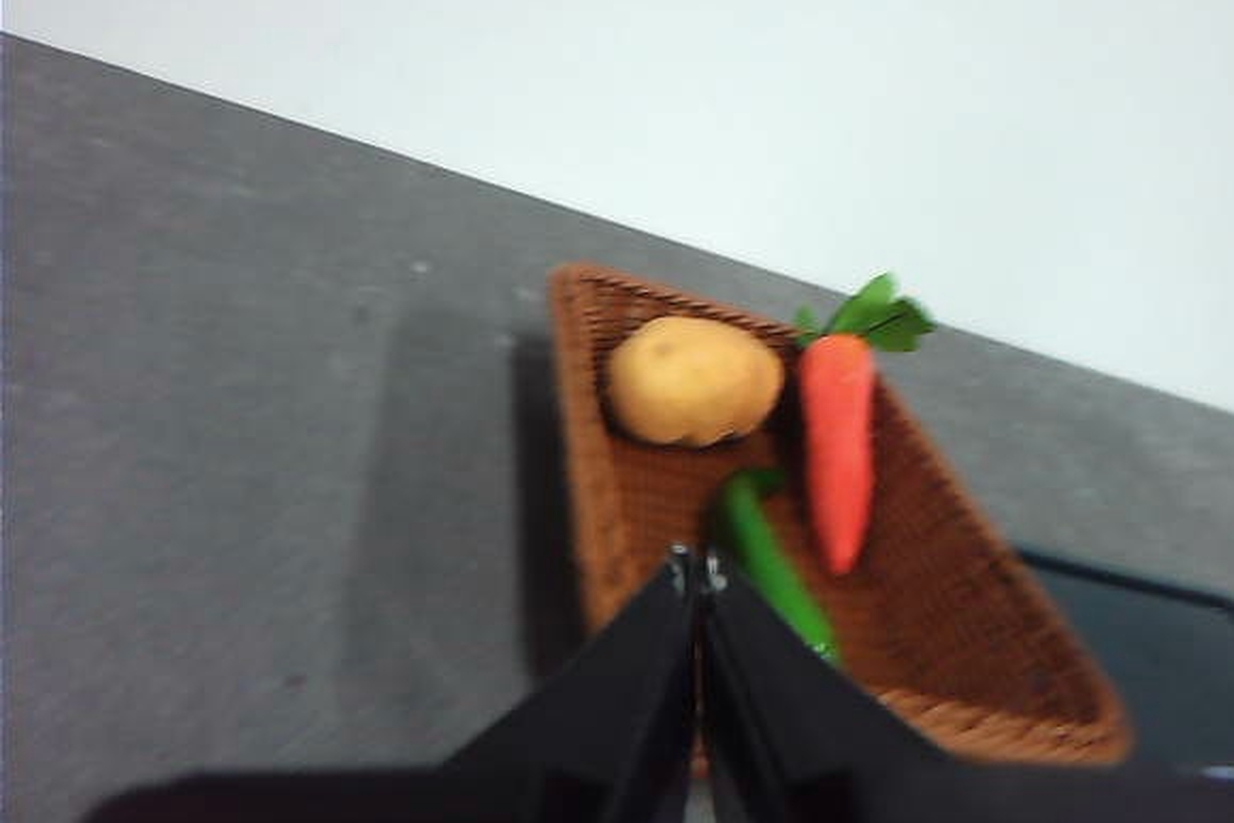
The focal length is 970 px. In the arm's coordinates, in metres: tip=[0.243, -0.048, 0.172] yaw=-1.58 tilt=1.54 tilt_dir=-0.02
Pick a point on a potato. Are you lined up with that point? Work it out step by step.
Potato: at (689, 380)
Where the gripper would land if it went straight down: below the image
Gap right in the image ≈ 0.030 m
Gap up in the image ≈ 0.309 m
Image right, in the arm's axes = (cos(yaw), sin(yaw)) = (cos(-1.58), sin(-1.58)) = (-0.009, -1.000)
Image up, in the arm's axes = (-sin(yaw), cos(yaw)) = (1.000, -0.009)
Move = gap right × image right + gap up × image up = 0.030 × (-0.009, -1.000) + 0.309 × (1.000, -0.009) = (0.309, -0.033) m
Target = tip + move = (0.243, -0.048) + (0.309, -0.033) = (0.552, -0.081) m
Length of the move = √(0.309² + (-0.033)²) = 0.311 m
Lined up (within 0.02 m)? 0.311 ≥ 0.02, so no
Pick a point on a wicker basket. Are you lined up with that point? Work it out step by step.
Wicker basket: at (949, 632)
Where the gripper would land if it went straight down: below the image
Gap right in the image ≈ 0.156 m
Gap up in the image ≈ 0.221 m
Image right, in the arm's axes = (cos(yaw), sin(yaw)) = (cos(-1.58), sin(-1.58)) = (-0.009, -1.000)
Image up, in the arm's axes = (-sin(yaw), cos(yaw)) = (1.000, -0.009)
Move = gap right × image right + gap up × image up = 0.156 × (-0.009, -1.000) + 0.221 × (1.000, -0.009) = (0.220, -0.158) m
Target = tip + move = (0.243, -0.048) + (0.220, -0.158) = (0.463, -0.206) m
Length of the move = √(0.220² + (-0.158)²) = 0.271 m
Lined up (within 0.02 m)? 0.271 ≥ 0.02, so no
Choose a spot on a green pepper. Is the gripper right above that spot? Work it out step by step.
Green pepper: at (747, 534)
Where the gripper would land if it went straight down: below the image
Gap right in the image ≈ 0.065 m
Gap up in the image ≈ 0.229 m
Image right, in the arm's axes = (cos(yaw), sin(yaw)) = (cos(-1.58), sin(-1.58)) = (-0.009, -1.000)
Image up, in the arm's axes = (-sin(yaw), cos(yaw)) = (1.000, -0.009)
Move = gap right × image right + gap up × image up = 0.065 × (-0.009, -1.000) + 0.229 × (1.000, -0.009) = (0.228, -0.067) m
Target = tip + move = (0.243, -0.048) + (0.228, -0.067) = (0.471, -0.115) m
Length of the move = √(0.228² + (-0.067)²) = 0.238 m
Lined up (within 0.02 m)? 0.238 ≥ 0.02, so no
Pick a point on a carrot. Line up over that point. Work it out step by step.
Carrot: at (879, 320)
Where the gripper would land if it went straight down: below the image
Gap right in the image ≈ 0.125 m
Gap up in the image ≈ 0.395 m
Image right, in the arm's axes = (cos(yaw), sin(yaw)) = (cos(-1.58), sin(-1.58)) = (-0.009, -1.000)
Image up, in the arm's axes = (-sin(yaw), cos(yaw)) = (1.000, -0.009)
Move = gap right × image right + gap up × image up = 0.125 × (-0.009, -1.000) + 0.395 × (1.000, -0.009) = (0.394, -0.129) m
Target = tip + move = (0.243, -0.048) + (0.394, -0.129) = (0.637, -0.177) m
Length of the move = √(0.394² + (-0.129)²) = 0.415 m
Lined up before the move (within 0.02 m)? 0.415 ≥ 0.02, so no
